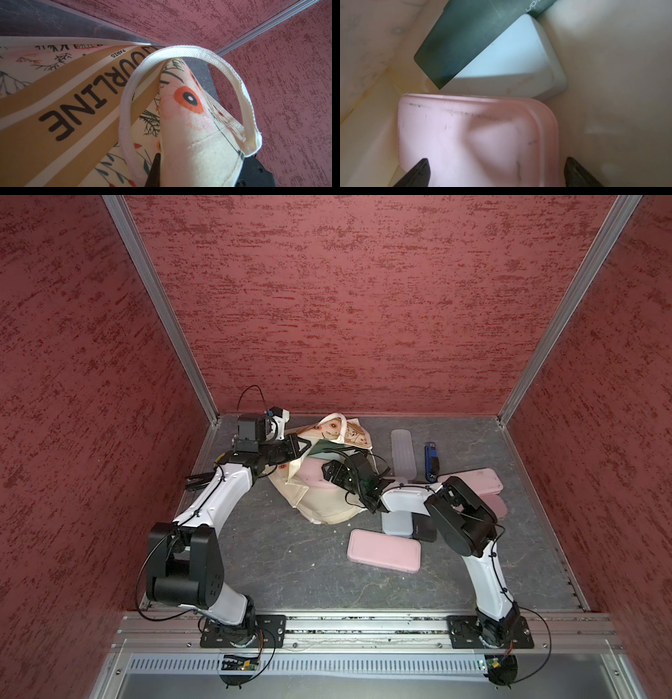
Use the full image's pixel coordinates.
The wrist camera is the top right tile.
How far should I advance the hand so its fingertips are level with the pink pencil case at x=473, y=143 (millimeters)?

8 mm

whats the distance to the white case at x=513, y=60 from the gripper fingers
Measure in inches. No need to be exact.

3 in

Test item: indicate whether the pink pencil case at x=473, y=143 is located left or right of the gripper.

Left

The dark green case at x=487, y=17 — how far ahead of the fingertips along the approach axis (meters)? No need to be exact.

0.08 m

